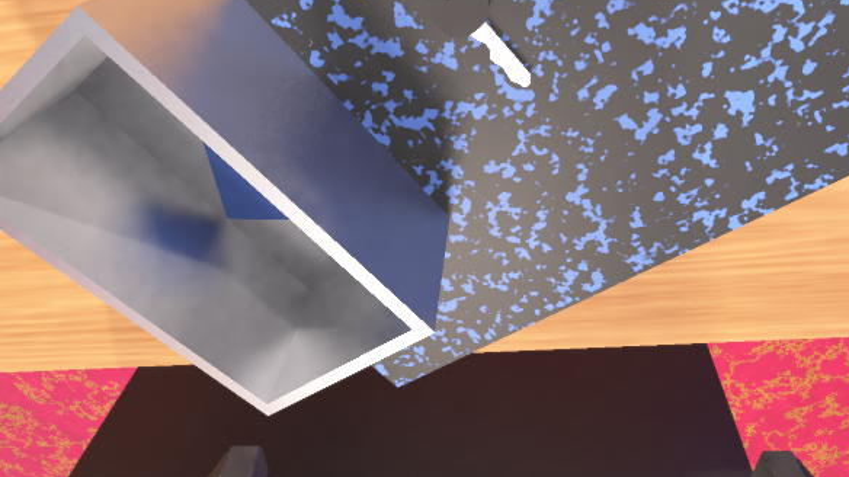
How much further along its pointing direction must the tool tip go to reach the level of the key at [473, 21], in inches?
6.6

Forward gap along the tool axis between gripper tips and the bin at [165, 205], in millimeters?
158

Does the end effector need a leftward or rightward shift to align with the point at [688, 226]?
right

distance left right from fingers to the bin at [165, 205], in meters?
left 0.152

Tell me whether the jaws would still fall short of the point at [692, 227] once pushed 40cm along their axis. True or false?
False.

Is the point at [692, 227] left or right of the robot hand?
right

